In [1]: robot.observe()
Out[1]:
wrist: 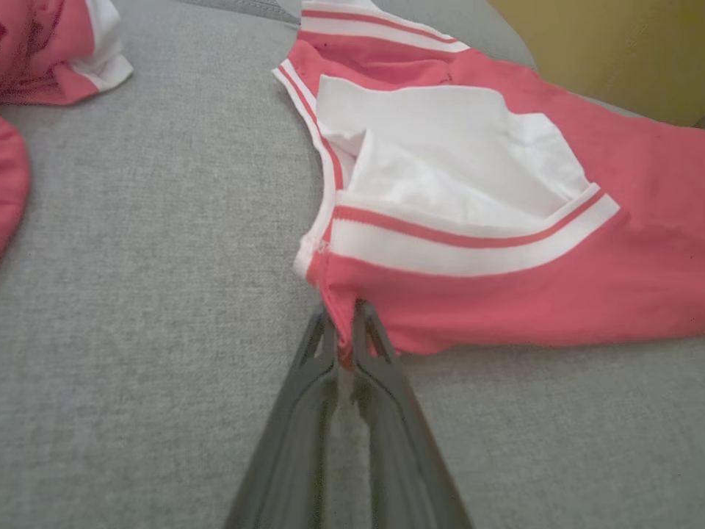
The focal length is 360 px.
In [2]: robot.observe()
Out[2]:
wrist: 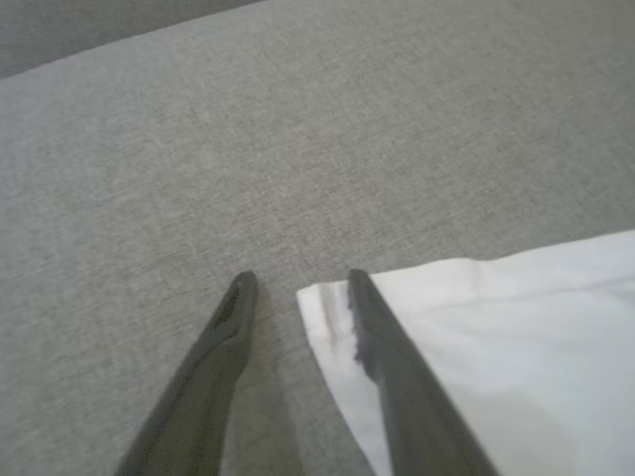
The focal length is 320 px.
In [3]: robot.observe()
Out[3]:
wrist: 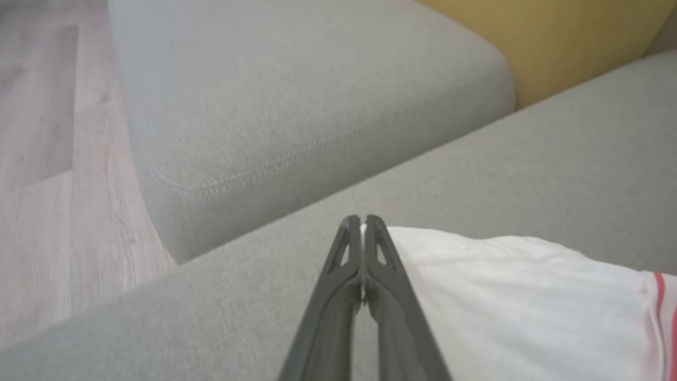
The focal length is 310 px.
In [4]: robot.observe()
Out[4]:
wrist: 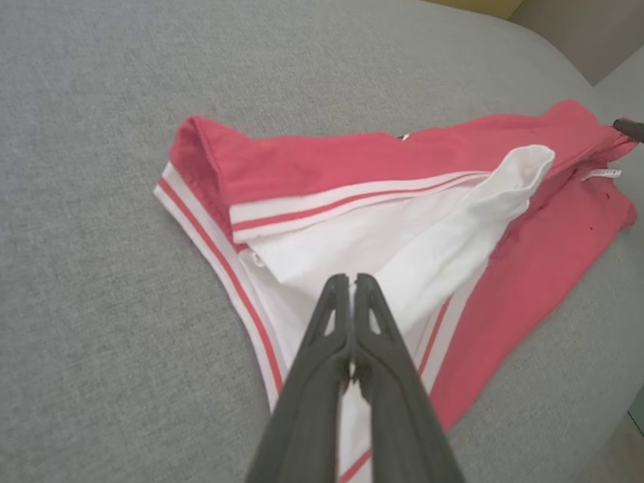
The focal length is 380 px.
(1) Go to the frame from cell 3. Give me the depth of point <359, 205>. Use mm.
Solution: 265 millimetres
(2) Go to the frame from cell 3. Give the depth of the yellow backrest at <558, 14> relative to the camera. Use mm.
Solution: 427 millimetres
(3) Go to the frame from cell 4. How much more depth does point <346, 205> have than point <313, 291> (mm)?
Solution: 31 millimetres
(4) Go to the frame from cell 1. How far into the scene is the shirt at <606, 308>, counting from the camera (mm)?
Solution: 150 millimetres
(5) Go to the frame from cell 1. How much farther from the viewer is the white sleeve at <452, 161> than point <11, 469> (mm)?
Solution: 89 millimetres
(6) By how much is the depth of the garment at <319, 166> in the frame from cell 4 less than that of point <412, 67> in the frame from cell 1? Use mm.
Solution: 42 millimetres
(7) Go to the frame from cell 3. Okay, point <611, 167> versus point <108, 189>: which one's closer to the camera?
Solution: Point <611, 167>
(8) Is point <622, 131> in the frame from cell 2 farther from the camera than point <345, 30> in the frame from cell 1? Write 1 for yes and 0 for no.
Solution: 0
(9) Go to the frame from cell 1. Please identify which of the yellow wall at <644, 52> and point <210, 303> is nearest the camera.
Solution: Point <210, 303>
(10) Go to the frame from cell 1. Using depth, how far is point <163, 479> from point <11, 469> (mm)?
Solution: 34 millimetres
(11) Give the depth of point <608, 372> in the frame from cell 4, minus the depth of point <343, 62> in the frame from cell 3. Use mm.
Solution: -134 millimetres
